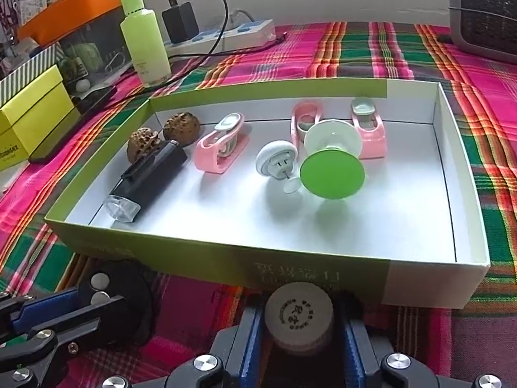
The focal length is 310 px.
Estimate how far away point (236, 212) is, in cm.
17.6
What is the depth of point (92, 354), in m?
0.129
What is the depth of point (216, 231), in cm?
16.9
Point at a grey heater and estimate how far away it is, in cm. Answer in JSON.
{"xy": [492, 11], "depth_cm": 24.7}
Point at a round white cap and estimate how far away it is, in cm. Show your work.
Pixel: (298, 315)
Endpoints: (298, 281), (298, 355)
Apparent span = 355 − 281 = 74 px
Actual span ≈ 2.9 cm
Depth = focal length × actual span / apparent span = 310 × 2.9 / 74 = 12.1 cm
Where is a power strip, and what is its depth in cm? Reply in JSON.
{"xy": [229, 37], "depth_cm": 38.7}
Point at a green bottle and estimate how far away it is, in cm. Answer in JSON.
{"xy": [144, 36], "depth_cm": 31.2}
